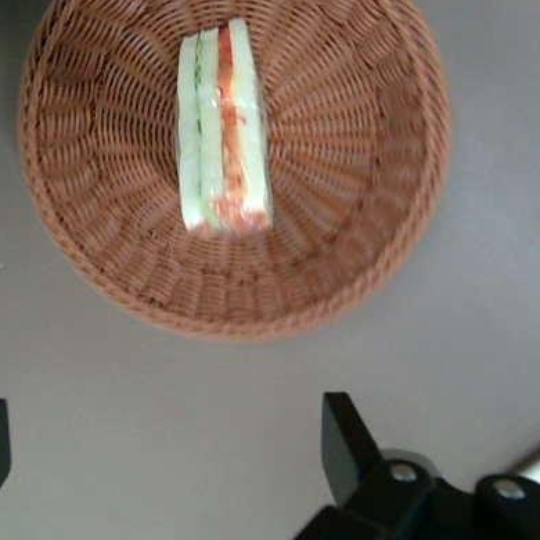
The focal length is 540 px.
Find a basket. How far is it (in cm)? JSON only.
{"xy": [103, 251], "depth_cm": 41.2}
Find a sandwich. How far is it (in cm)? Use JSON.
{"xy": [223, 126], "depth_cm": 32.2}
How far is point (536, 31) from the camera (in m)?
0.380
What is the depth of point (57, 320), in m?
0.474
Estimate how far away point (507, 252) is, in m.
0.428
